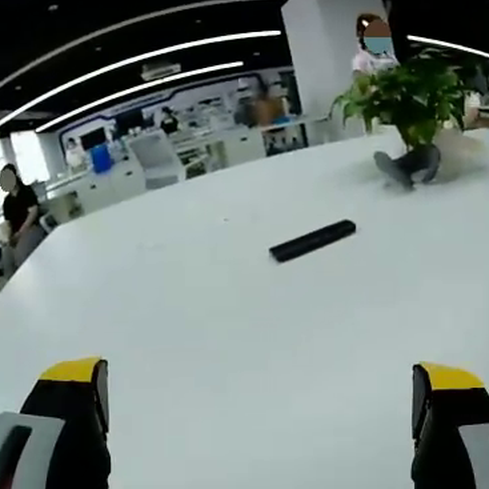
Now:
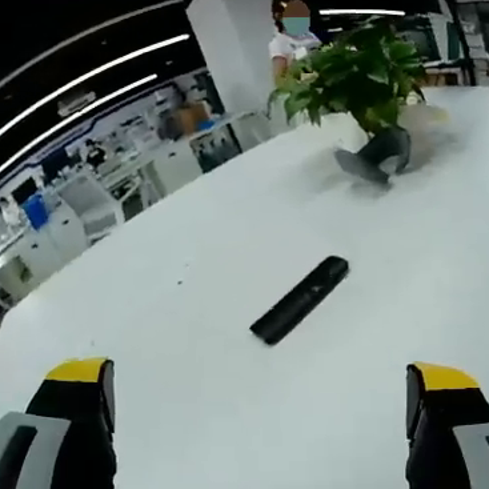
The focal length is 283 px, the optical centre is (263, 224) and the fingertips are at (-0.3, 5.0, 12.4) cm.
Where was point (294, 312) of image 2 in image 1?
[304, 246]
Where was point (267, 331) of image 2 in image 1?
[280, 252]
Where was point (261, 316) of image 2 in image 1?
[280, 244]
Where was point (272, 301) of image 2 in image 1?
[292, 238]
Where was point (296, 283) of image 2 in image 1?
[314, 230]
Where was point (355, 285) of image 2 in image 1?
[357, 243]
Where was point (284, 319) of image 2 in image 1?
[296, 248]
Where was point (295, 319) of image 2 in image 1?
[304, 250]
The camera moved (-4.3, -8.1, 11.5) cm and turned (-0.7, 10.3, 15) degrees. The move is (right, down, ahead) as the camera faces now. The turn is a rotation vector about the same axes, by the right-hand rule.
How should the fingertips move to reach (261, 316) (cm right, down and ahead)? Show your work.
In image 1: (280, 244)
Lens distortion: small
With the camera's turn undone = (280, 244) rotated by (0.7, -10.3, -15) degrees = (234, 242)
Disparity in y = 242 - 316 = -74 px
Pixels from centre = 242 - 224 = 18 px
Depth = (focal length * move down - pixels from centre * move ahead) / disparity = (283 * (-8.1) - 18 * 11.5) / (-74) = (-2292.3 - 207) / (-74) = -2499.3 / (-74) = 33.8 cm
Right of the camera: about -0.2 cm
Down from the camera: about 11.3 cm
Offset = (right, down, depth) - fingertips = (-0.2, 11.3, 33.8) - (-0.3, 5.0, 12.4) = (0.1, 6.3, 21.4) cm
If I closed now, would that point be between the fingertips? no
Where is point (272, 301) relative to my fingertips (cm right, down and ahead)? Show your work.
In image 1: (292, 238)
Lens distortion: small
With the camera's turn undone = (292, 238) rotated by (0.7, -10.3, -15) degrees = (244, 233)
Disparity in y = 233 - 301 = -68 px
Pixels from centre = 233 - 224 = 9 px
Depth = (focal length * move down - pixels from centre * move ahead) / disparity = (283 * (-8.1) - 9 * 11.5) / (-68) = (-2292.3 - 103.5) / (-68) = -2395.8 / (-68) = 35.2 cm
Right of the camera: about 1.1 cm
Down from the camera: about 9.8 cm
Offset = (right, down, depth) - fingertips = (1.1, 9.8, 35.2) - (-0.3, 5.0, 12.4) = (1.4, 4.8, 22.8) cm
If I closed now, would that point be between the fingertips? no
